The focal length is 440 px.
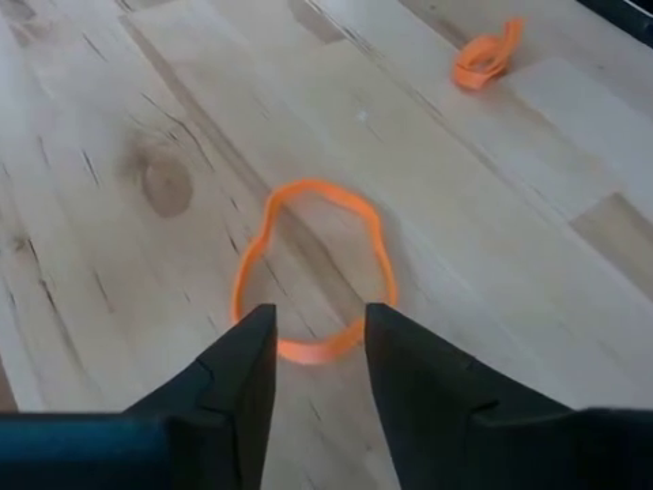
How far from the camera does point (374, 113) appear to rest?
185mm

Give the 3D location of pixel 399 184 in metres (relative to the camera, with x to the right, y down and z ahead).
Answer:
(0.026, -0.022, 0.167)

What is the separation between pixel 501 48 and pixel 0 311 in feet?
0.701

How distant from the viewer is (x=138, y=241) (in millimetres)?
138

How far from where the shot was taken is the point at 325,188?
160 mm

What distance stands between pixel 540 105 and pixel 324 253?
128 mm

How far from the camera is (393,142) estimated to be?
0.584ft

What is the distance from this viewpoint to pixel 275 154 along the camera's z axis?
16.6 cm

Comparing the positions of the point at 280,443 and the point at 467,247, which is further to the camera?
the point at 467,247

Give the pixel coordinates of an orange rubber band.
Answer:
(316, 272)

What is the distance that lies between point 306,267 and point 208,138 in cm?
6.5

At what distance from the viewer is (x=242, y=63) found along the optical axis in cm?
19.0

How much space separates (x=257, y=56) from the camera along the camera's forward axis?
0.636ft

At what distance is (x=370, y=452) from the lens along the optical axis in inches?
4.59

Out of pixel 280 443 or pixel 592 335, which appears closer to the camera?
pixel 280 443

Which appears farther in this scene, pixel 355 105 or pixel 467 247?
pixel 355 105

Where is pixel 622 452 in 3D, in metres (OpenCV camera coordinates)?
(0.024, 0.017, 0.039)

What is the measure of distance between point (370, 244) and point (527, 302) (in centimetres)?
5.4
